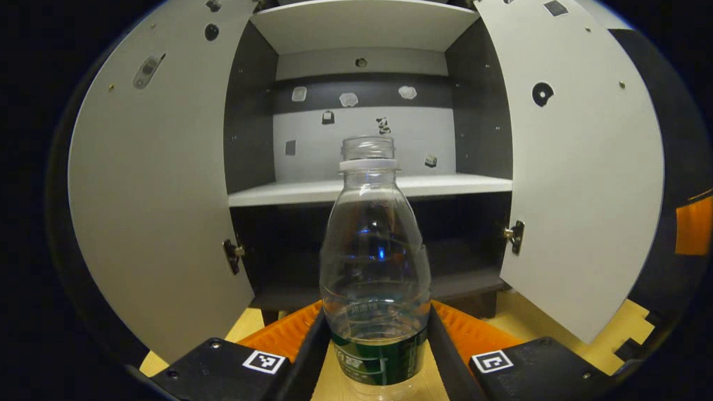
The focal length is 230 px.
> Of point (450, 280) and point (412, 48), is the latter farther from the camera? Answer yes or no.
yes
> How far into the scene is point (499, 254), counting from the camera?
34.4 centimetres
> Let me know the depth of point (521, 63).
21.0 centimetres
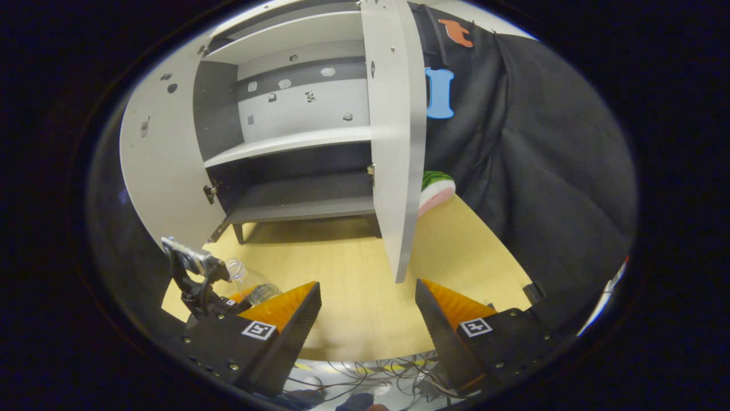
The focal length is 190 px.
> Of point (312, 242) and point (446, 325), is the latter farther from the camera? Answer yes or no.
no
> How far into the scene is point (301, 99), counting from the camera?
52.8 centimetres
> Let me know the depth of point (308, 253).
53.7 centimetres
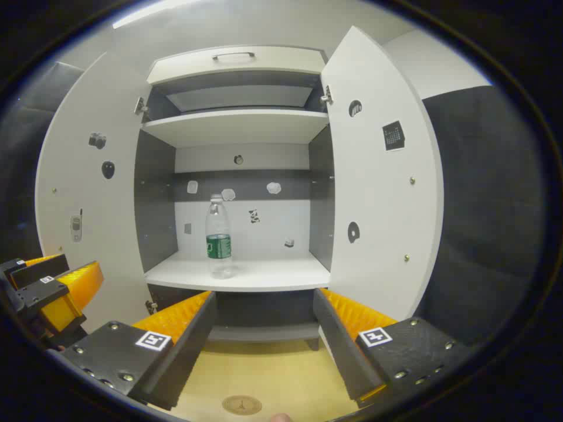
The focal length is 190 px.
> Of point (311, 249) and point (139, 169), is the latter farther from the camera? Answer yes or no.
no
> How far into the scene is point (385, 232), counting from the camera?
24.0 centimetres
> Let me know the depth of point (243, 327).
47.1 centimetres
